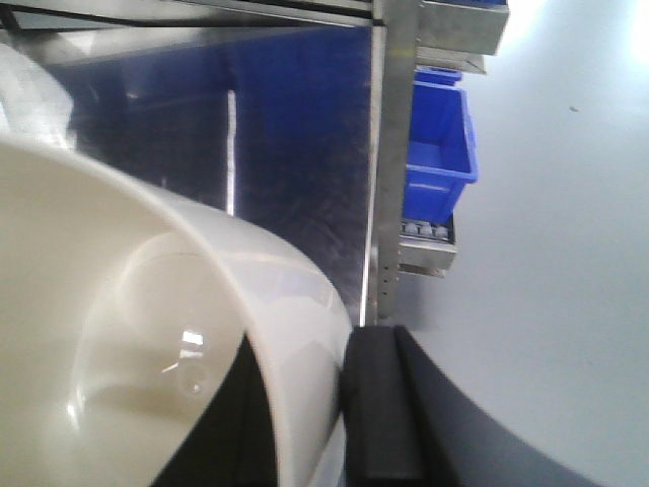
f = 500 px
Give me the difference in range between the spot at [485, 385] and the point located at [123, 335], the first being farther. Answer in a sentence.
Depth difference is 0.92 m.
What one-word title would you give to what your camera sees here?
Workstation
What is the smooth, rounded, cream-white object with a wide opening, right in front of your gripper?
It looks like a white bowl or cup-shaped container.
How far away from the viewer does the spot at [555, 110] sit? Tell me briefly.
Depth: 1.80 m.
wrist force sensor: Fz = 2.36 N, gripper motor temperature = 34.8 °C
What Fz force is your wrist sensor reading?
My wrist sensor reads an Fz force of 2.36 N.
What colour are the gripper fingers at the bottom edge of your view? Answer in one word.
Black
